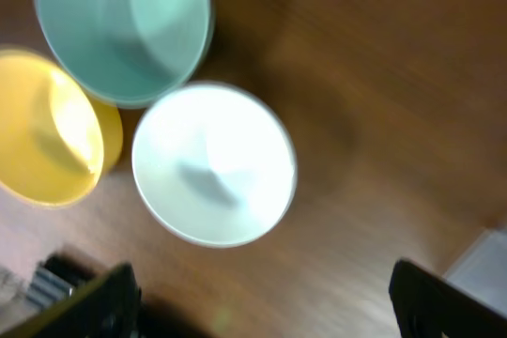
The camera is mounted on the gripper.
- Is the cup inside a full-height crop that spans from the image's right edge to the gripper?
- no
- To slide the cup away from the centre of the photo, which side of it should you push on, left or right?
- right
